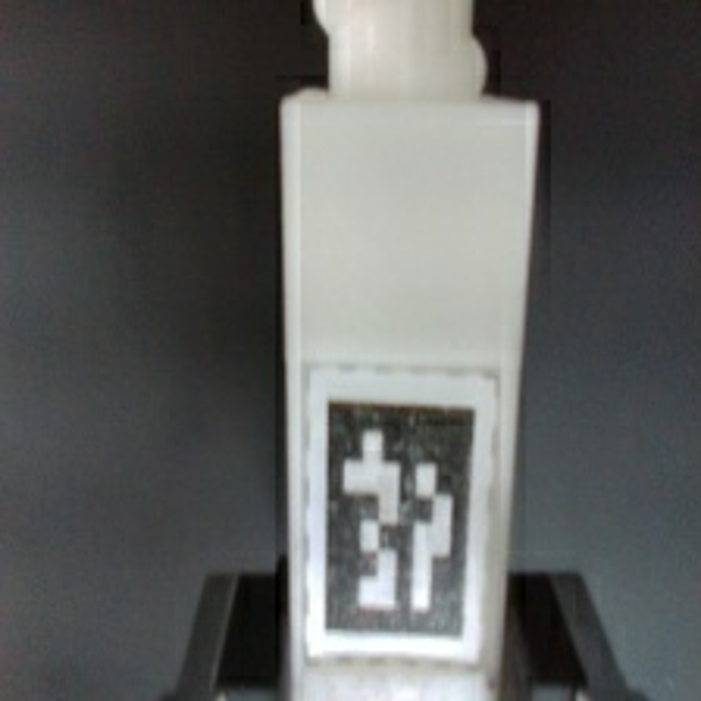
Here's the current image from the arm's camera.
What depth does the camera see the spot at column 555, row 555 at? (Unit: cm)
10.7
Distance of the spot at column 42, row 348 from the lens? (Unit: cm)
9.4
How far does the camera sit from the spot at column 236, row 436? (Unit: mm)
99
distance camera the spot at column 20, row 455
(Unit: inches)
3.8
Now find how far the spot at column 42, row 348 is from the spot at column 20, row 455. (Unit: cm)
1.4
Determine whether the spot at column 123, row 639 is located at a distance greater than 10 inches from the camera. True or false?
False.
